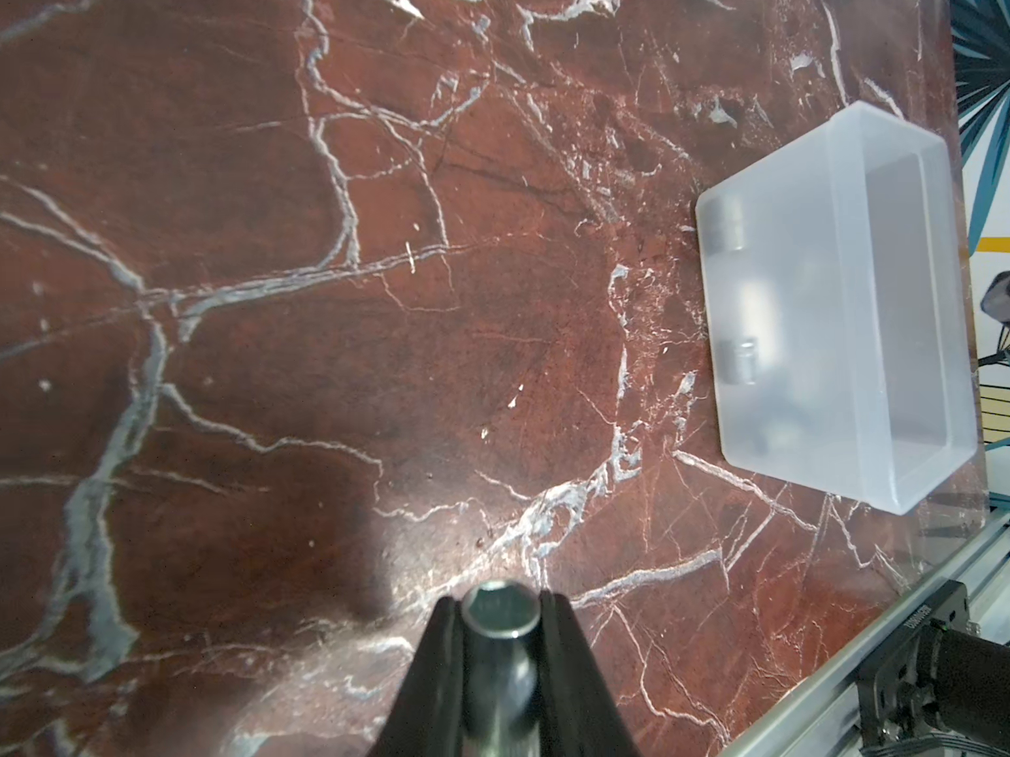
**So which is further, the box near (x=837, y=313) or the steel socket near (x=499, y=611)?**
Probably the box.

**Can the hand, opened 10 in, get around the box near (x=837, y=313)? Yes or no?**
yes

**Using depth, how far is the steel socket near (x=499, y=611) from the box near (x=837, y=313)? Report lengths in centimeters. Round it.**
approx 17 cm

